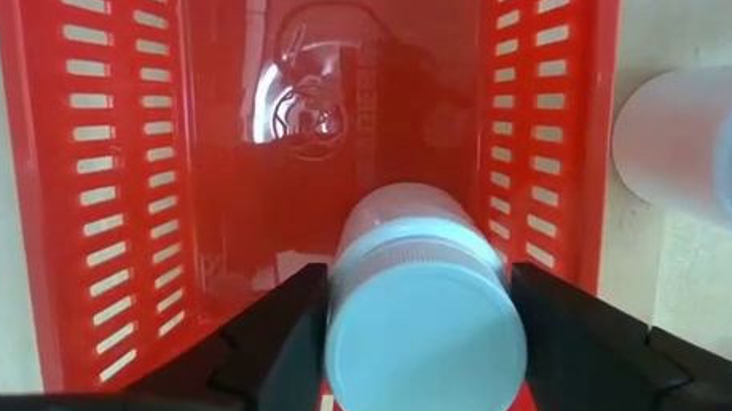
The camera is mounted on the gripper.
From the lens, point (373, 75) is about 15.1 centimetres away.
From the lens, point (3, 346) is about 17.1 centimetres away.
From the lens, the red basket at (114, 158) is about 12.5 centimetres away.
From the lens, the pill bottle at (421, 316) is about 8.6 centimetres away.
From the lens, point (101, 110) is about 12.0 centimetres away.
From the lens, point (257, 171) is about 15.8 centimetres away.
